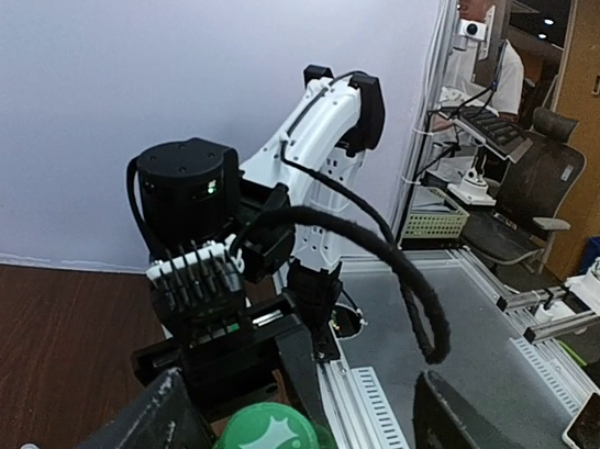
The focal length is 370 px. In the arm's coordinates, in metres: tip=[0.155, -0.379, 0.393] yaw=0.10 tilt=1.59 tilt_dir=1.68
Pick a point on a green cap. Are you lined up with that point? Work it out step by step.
Green cap: pixel (268, 426)
Going straight down, the gripper lands at: (296, 414)
Gap right in the picture: about -0.008 m
Gap up in the picture: about -0.004 m
Picture right, in the arm's axes = (cos(yaw), sin(yaw)) = (cos(0.10), sin(0.10)) = (0.995, 0.100)
Picture up, in the arm's axes = (-sin(yaw), cos(yaw)) = (-0.100, 0.995)
Move = gap right * picture right + gap up * picture up = -0.008 * (0.995, 0.100) + (-0.004) * (-0.100, 0.995) = (-0.008, -0.005) m
New position = tip + move = (0.155, -0.379) + (-0.008, -0.005) = (0.147, -0.384) m
Distance to move = sqrt((-0.008)^2 + (-0.005)^2) = 0.009 m
Lined up (within 0.02 m)? 0.009 < 0.02, so yes
